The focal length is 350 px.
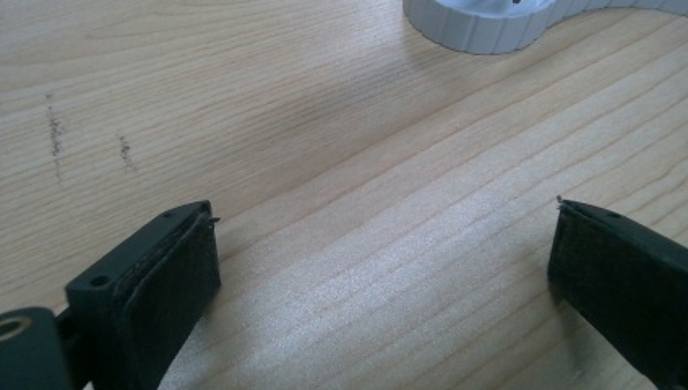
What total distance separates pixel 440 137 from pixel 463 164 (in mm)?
12

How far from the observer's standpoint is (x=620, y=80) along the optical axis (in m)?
0.128

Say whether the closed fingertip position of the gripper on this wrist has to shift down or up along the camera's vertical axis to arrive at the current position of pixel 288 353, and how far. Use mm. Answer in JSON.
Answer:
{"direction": "down", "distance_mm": 32}

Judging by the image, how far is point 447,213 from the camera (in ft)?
0.343

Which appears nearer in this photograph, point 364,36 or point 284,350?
point 284,350

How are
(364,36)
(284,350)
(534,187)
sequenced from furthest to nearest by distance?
1. (364,36)
2. (534,187)
3. (284,350)

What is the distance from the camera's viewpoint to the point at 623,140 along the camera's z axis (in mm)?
116

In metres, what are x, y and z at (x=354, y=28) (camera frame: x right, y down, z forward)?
(0.004, -0.067, 0.142)

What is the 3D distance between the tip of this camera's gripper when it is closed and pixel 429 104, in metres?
0.045

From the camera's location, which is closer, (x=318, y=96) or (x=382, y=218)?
(x=382, y=218)

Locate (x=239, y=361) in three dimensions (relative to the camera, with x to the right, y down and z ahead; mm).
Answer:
(-26, 41, 87)

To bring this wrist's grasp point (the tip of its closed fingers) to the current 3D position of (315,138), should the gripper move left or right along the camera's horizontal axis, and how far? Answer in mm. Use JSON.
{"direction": "left", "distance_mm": 19}

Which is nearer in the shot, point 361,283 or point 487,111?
point 361,283

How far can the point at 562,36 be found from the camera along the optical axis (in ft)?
0.454

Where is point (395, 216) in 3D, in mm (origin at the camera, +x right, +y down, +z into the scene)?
(15, 6, 104)

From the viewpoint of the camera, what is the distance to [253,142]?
117mm

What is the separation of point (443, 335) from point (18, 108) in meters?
0.161

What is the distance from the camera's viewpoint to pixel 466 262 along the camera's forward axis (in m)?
0.098

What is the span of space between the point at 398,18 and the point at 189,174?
10.3 centimetres

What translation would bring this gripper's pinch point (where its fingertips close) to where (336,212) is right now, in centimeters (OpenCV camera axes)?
(-1.2, -0.2, -0.8)

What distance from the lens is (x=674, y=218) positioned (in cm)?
10.3

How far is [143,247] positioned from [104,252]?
0.162ft

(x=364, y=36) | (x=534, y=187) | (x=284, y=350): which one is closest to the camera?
(x=284, y=350)

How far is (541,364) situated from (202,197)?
103mm

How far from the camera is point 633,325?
0.218 feet

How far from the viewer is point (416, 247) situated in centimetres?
10.0

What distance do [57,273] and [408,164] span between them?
106 millimetres
